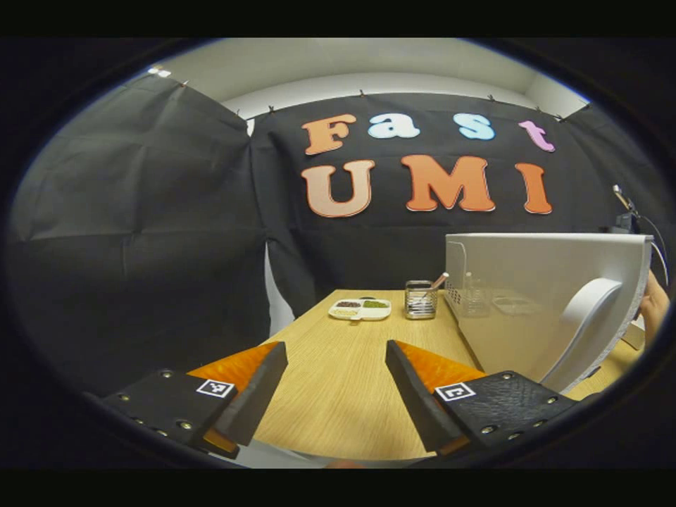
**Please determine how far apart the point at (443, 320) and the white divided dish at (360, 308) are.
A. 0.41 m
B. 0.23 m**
B.

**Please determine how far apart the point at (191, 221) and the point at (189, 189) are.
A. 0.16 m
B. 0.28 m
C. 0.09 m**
A.

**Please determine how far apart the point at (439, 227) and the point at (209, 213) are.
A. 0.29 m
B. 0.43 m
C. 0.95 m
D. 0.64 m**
C.

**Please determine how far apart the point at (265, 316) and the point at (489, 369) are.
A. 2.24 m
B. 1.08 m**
B.

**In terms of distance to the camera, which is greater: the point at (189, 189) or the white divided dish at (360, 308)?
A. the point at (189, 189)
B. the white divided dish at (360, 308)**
A.

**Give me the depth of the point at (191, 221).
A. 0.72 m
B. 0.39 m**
A.

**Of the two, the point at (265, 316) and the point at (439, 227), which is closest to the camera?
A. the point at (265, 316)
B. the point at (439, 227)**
B.

